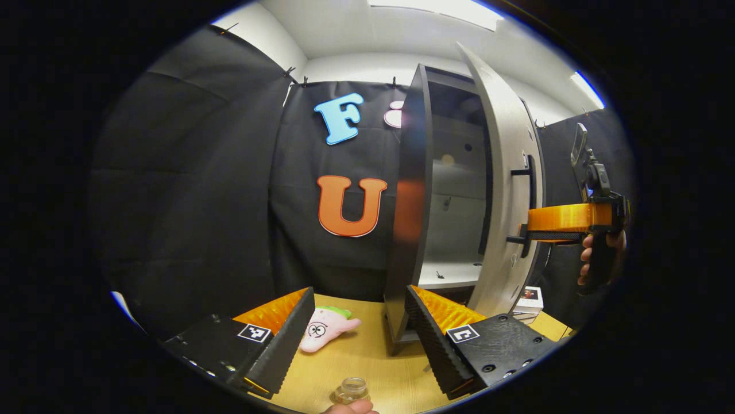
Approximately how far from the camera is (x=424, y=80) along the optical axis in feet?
1.05

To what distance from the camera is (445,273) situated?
1.307 ft

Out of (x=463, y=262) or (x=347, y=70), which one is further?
(x=347, y=70)

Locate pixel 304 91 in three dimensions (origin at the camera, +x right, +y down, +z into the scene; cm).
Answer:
(-35.6, -76.2, 79.6)

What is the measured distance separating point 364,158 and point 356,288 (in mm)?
669

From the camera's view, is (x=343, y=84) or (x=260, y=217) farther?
(x=343, y=84)

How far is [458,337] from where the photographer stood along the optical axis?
6.1 centimetres

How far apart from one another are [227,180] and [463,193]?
34.46 inches

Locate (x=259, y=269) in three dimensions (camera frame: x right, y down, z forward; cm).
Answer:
(-48.0, 30.9, 68.5)

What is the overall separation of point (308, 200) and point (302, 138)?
346mm

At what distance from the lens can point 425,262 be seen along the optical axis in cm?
48.9

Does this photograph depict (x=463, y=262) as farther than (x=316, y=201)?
No

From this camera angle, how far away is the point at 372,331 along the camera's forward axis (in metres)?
0.52

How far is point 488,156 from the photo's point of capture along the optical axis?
57.9 cm

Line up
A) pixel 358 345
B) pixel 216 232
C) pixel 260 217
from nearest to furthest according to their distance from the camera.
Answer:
1. pixel 358 345
2. pixel 216 232
3. pixel 260 217

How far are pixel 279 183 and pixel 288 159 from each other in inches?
5.24

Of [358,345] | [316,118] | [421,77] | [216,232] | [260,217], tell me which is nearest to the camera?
[421,77]

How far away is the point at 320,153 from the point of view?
0.80 metres

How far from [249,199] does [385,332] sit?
77.7cm

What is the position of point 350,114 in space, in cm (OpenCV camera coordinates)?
(-8.0, -53.6, 79.9)

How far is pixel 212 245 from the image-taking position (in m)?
0.50

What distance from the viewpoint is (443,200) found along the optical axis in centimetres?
59.3

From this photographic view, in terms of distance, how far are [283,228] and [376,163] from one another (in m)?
0.53
